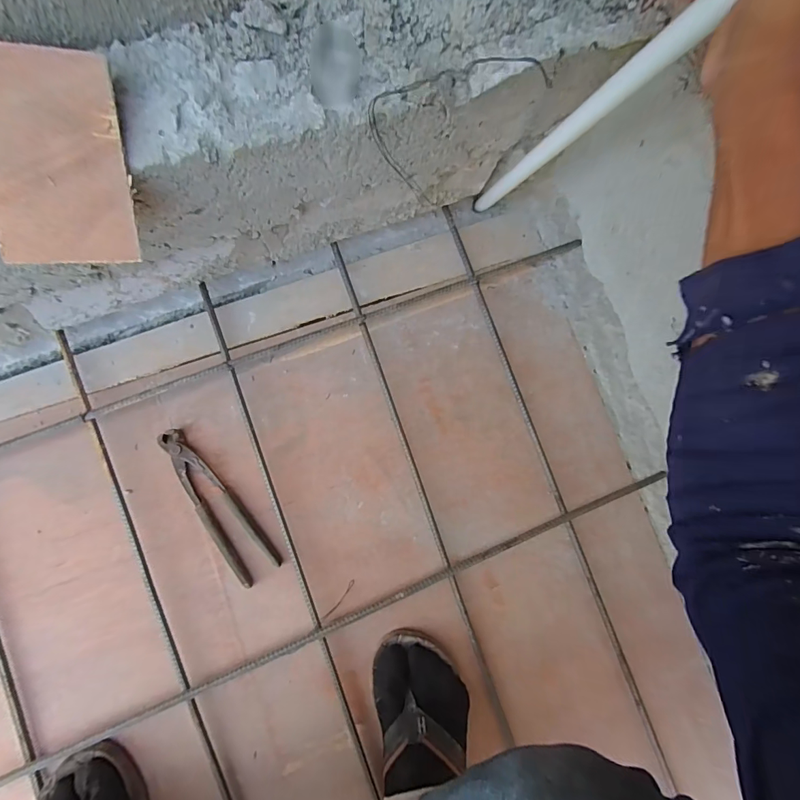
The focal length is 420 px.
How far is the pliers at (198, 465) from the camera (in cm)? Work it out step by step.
Opposite edges: (157, 438), (254, 583)
True size parallel to the image plane ≈ 22.0 cm
Size in the image = sqrt((254 - 157)^2 + (583 - 438)^2) = 174 px
Depth = focal length * true size / size in the image = 420 * 22.0 / 174 = 53.1 cm
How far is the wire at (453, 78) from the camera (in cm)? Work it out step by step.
Opposite edges: (535, 57), (410, 190)
True size parallel to the image plane ≈ 18.9 cm
Size in the image = sqrt((535 - 410)^2 + (190 - 57)^2) = 183 px
Depth = focal length * true size / size in the image = 420 * 18.9 / 183 = 43.4 cm
